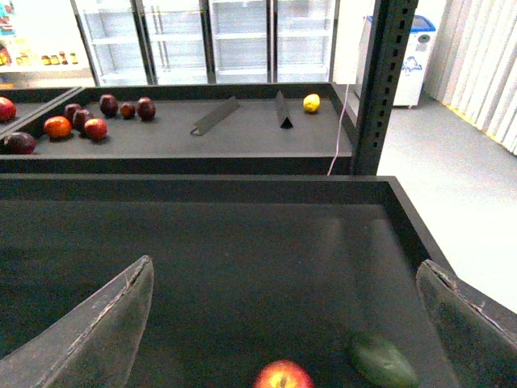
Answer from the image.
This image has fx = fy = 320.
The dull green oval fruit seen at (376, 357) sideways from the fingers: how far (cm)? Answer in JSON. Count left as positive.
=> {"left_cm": -14.8}
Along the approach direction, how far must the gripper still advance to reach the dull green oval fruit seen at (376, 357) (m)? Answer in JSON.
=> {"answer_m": 0.186}
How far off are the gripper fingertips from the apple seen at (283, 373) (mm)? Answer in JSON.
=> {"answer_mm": 364}
